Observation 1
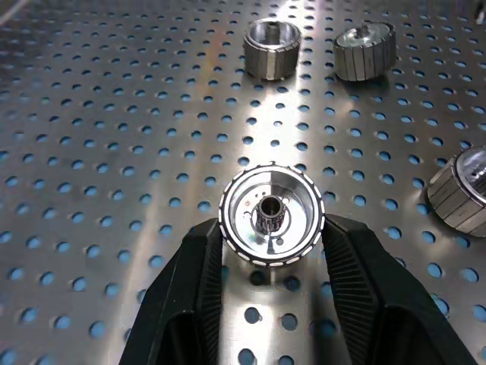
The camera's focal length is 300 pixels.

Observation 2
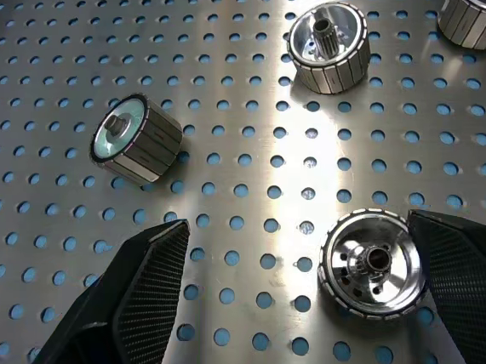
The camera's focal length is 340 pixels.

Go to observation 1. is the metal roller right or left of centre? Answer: right
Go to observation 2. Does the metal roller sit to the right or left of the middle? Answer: left
